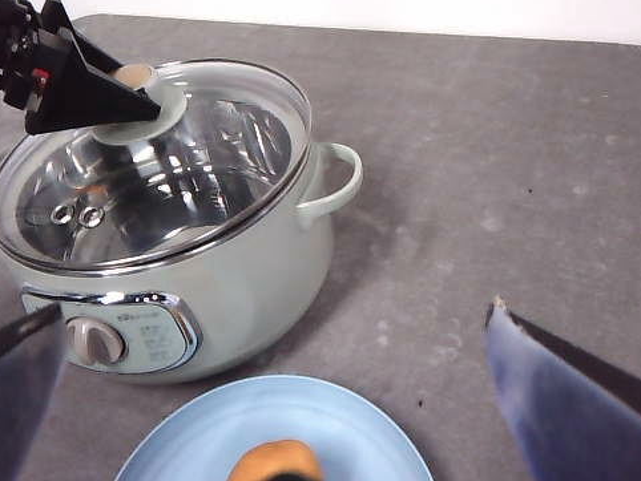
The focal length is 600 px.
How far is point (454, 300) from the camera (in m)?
0.46
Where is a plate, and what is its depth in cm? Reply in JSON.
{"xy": [378, 479], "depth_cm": 36.6}
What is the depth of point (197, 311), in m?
0.38
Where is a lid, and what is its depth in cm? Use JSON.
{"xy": [117, 195], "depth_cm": 51.1}
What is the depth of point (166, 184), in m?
0.53
